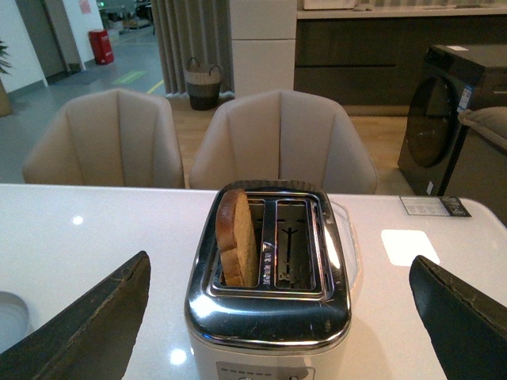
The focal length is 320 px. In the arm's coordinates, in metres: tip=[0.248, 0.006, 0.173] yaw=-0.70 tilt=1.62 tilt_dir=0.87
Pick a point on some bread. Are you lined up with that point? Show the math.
Bread: at (235, 236)
Where the gripper would land if it went straight down: below the picture
Gap right in the picture ≈ -0.029 m
Gap up in the picture ≈ 0.177 m
Picture right, in the arm's axes = (cos(yaw), sin(yaw)) = (cos(-0.70), sin(-0.70)) = (0.765, -0.644)
Picture up, in the arm's axes = (-sin(yaw), cos(yaw)) = (0.644, 0.765)
Move = gap right × picture right + gap up × picture up = -0.029 × (0.765, -0.644) + 0.177 × (0.644, 0.765) = (0.092, 0.154) m
Target = tip + move = (0.248, 0.006) + (0.092, 0.154) = (0.340, 0.160) m
Distance to move = √(0.092² + 0.154²) = 0.179 m
Lined up (within 0.02 m)? 0.179 ≥ 0.02, so no
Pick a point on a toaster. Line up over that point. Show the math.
Toaster: at (269, 304)
Where the gripper would land if it went straight down: below the picture
Gap right in the picture ≈ 0.002 m
Gap up in the picture ≈ 0.123 m
Picture right, in the arm's axes = (cos(yaw), sin(yaw)) = (cos(-0.70), sin(-0.70)) = (0.765, -0.644)
Picture up, in the arm's axes = (-sin(yaw), cos(yaw)) = (0.644, 0.765)
Move = gap right × picture right + gap up × picture up = 0.002 × (0.765, -0.644) + 0.123 × (0.644, 0.765) = (0.081, 0.093) m
Target = tip + move = (0.248, 0.006) + (0.081, 0.093) = (0.329, 0.099) m
Distance to move = √(0.081² + 0.093²) = 0.123 m
Lined up before the move (within 0.02 m)? 0.123 ≥ 0.02, so no
